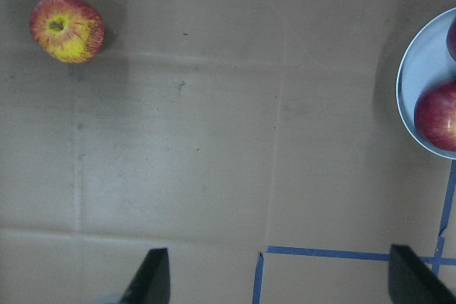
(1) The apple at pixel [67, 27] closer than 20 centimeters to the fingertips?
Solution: No.
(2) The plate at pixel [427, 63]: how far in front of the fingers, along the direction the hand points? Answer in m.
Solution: 0.281
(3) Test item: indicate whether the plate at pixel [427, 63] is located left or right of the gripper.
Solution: right
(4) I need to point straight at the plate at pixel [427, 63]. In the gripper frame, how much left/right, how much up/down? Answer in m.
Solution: 0.196 right, then 0.104 up
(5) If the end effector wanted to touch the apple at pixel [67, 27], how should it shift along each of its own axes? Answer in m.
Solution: 0.200 left, then 0.136 up, then 0.220 forward
